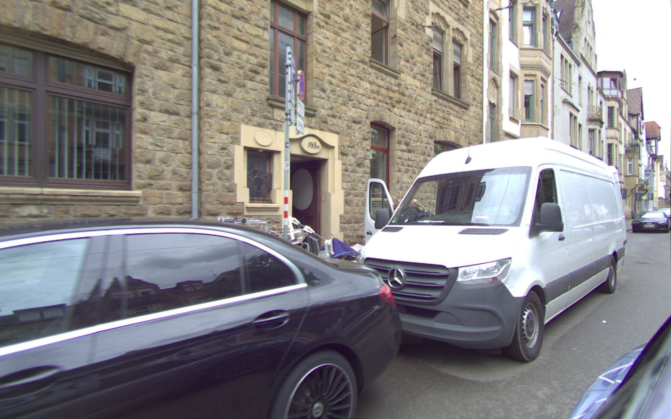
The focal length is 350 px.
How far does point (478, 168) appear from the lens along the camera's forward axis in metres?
4.48

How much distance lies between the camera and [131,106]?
5.47 m

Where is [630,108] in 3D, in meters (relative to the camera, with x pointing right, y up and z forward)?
(39.67, 12.45, 45.96)

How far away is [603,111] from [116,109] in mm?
40051

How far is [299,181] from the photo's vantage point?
894 centimetres

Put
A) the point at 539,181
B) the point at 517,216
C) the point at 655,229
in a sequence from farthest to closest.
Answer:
the point at 655,229, the point at 539,181, the point at 517,216

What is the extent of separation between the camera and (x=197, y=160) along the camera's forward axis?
587 centimetres

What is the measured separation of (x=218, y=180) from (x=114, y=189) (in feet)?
5.19

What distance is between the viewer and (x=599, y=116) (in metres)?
27.4

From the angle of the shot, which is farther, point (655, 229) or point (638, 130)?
point (638, 130)

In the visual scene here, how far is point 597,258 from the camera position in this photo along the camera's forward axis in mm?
5480

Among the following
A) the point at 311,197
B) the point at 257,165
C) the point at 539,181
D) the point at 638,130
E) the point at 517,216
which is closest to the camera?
the point at 517,216

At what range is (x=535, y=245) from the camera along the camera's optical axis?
3.69 meters

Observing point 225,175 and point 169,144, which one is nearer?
point 169,144

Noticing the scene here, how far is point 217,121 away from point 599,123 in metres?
32.2

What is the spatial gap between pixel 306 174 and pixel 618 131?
38291 mm

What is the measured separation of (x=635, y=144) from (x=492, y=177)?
51.5 meters

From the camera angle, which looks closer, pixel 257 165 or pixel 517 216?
pixel 517 216

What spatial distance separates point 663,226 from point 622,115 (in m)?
22.8

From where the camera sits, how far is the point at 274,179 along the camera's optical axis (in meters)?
6.96

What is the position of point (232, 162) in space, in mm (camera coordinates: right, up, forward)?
(-1771, 742, 6230)

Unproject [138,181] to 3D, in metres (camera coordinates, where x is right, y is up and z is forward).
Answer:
(-2.98, 0.36, 5.37)

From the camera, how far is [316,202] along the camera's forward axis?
27.1 ft
